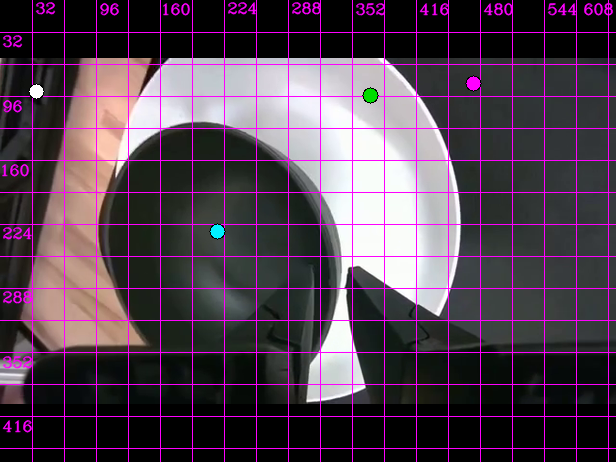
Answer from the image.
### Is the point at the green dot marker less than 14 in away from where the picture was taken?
Yes.

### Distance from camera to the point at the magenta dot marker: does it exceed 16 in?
No.

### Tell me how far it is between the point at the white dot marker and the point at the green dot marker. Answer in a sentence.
The distance of the point at the white dot marker from the point at the green dot marker is about 13.5 in.

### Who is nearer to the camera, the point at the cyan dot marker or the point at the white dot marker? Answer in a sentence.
Comparing the point at the cyan dot marker and the point at the white dot marker, the smaller distance from the camera belongs to the point at the cyan dot marker.

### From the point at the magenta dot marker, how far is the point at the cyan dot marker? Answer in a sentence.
The estimated distance from the point at the cyan dot marker to the point at the magenta dot marker is 7.3 in.

